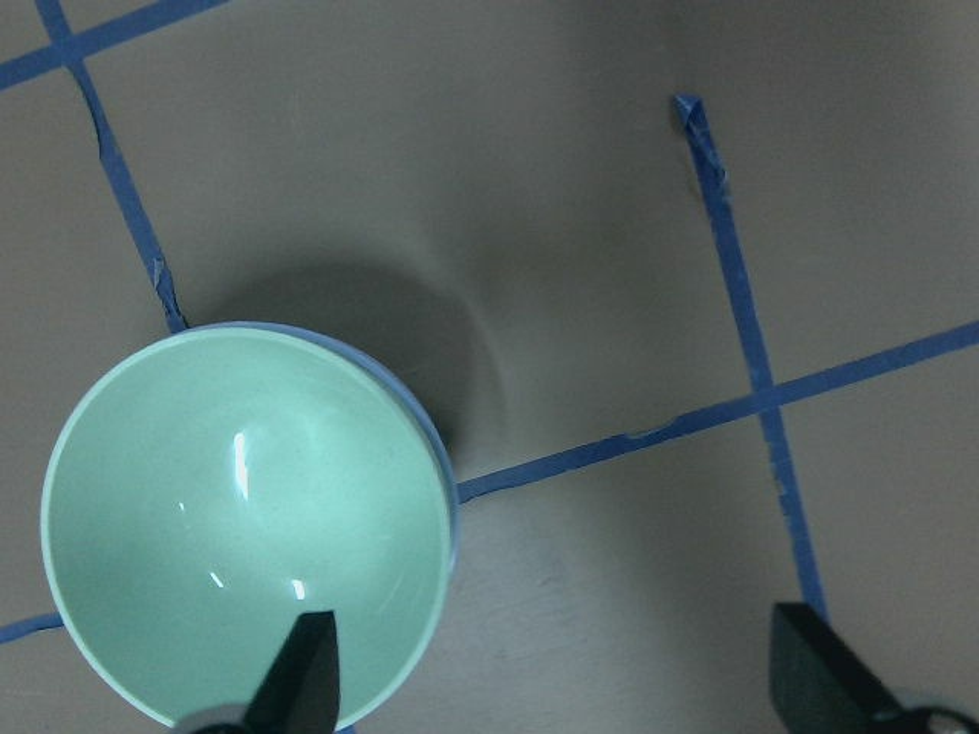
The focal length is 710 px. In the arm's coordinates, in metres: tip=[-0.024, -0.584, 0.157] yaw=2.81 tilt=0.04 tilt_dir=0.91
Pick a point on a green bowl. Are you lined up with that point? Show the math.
Green bowl: pixel (250, 477)
Spot straight below the gripper: (527, 438)
Error right in the image ≈ -0.126 m
Error up in the image ≈ -0.013 m
Image right, in the arm's axes = (cos(yaw), sin(yaw)) = (cos(2.81), sin(2.81)) = (-0.946, 0.326)
Image up, in the arm's axes = (-sin(yaw), cos(yaw)) = (-0.326, -0.946)
Move = error right * image right + error up * image up = -0.126 * (-0.946, 0.326) + (-0.013) * (-0.326, -0.946) = (0.123, -0.029) m
New position = tip + move = (-0.024, -0.584) + (0.123, -0.029) = (0.099, -0.613) m
Length of the move = sqrt(0.123^2 + (-0.029)^2) = 0.126 m
Lined up (within 0.02 m)? 0.126 >= 0.02, so no
